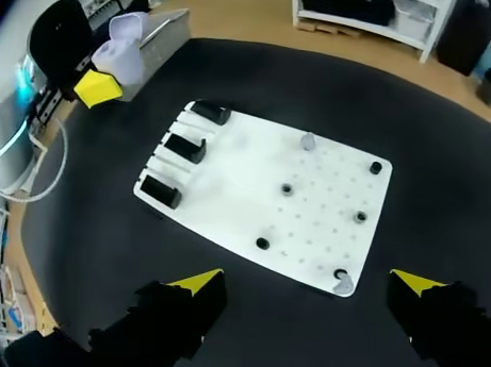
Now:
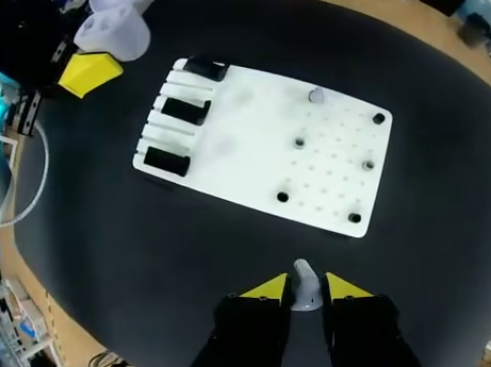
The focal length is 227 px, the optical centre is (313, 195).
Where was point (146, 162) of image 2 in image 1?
[142, 188]
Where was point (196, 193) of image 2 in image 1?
[182, 227]
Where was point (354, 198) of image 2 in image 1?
[342, 252]
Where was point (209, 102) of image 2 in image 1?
[204, 141]
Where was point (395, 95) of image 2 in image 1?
[397, 145]
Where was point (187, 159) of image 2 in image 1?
[176, 191]
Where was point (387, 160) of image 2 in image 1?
[383, 212]
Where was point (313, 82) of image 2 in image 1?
[312, 131]
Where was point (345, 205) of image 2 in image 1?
[331, 259]
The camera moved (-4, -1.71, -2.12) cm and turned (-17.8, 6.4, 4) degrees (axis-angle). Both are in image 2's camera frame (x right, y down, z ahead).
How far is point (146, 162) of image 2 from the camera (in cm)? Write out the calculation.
In image 1: (142, 188)
Lens distortion: too large to triangulate
Depth by eye ~ 19.5 cm
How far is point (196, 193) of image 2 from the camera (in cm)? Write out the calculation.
In image 1: (182, 227)
Lens distortion: too large to triangulate
Depth by eye ~ 23.0 cm
